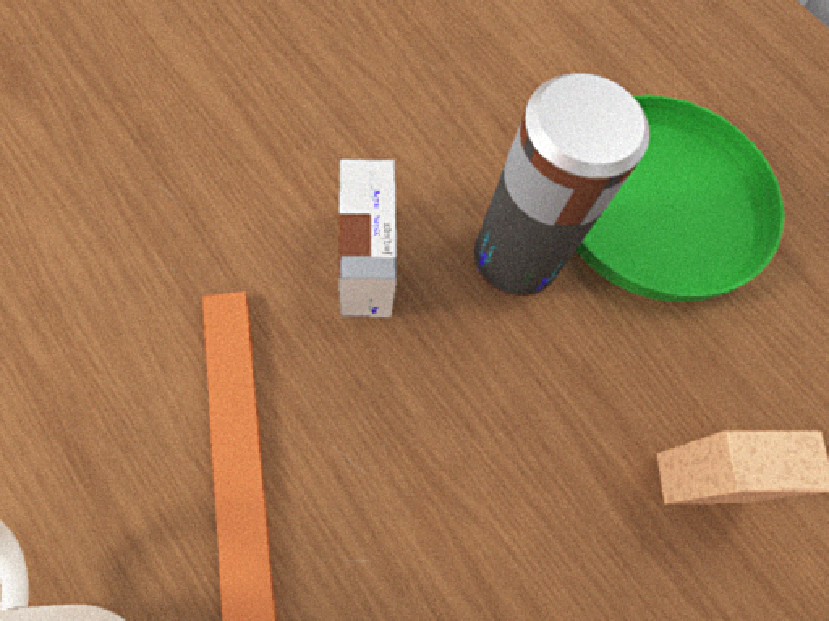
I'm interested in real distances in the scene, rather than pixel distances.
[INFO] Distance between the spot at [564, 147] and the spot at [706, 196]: 21 centimetres
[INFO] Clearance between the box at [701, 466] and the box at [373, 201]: 17 centimetres
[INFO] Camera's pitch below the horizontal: 68 deg
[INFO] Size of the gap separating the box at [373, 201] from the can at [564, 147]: 5 centimetres
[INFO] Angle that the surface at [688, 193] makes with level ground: 0 deg
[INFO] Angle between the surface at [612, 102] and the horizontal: 0 deg
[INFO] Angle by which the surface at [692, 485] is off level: 90 deg
